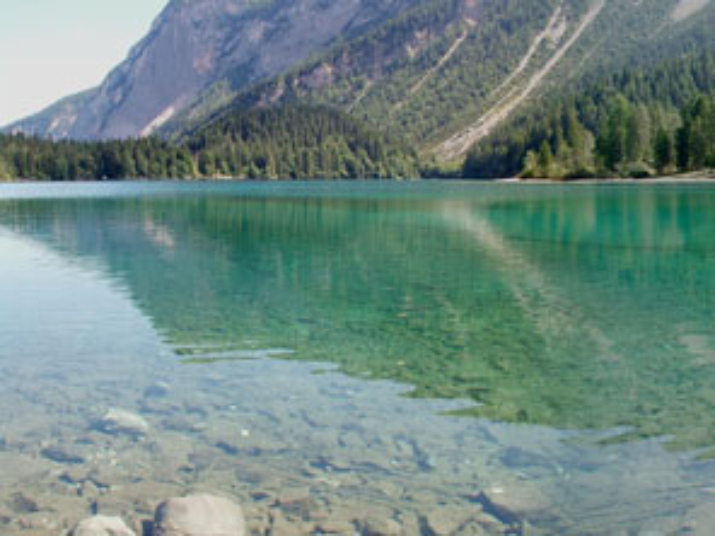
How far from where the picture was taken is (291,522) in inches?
343

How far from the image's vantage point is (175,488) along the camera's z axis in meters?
9.55

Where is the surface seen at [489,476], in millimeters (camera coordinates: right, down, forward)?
(1121, 1743, 9689)

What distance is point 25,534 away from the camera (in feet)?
28.4

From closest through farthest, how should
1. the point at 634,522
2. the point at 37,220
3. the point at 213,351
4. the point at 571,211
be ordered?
the point at 634,522, the point at 213,351, the point at 37,220, the point at 571,211

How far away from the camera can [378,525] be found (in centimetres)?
863

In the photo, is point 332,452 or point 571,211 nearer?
point 332,452

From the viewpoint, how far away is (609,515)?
8651 mm

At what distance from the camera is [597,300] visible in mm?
20636

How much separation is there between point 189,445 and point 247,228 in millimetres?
34523

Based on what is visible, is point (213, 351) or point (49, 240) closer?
point (213, 351)

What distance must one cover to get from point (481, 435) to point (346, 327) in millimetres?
7076

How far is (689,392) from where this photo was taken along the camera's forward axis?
12631 millimetres

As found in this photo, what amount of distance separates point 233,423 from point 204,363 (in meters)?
3.32

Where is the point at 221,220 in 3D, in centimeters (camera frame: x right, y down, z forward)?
(-557, -201, 5094)

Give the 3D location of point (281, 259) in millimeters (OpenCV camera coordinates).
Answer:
(-1811, -220, 30224)

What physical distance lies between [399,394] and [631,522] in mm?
4659

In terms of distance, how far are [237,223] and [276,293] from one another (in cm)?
2660

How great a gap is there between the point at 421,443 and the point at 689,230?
32694mm

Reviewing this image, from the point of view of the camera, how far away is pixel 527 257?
30274mm

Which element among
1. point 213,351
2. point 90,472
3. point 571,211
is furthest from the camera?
point 571,211

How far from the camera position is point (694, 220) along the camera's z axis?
48.1m

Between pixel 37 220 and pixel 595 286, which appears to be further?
pixel 37 220
